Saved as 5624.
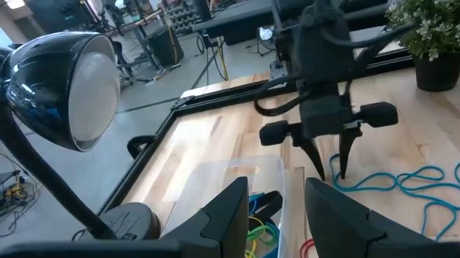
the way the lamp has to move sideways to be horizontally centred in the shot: right.
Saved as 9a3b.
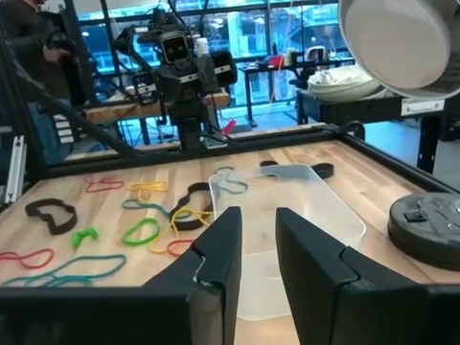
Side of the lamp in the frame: right.
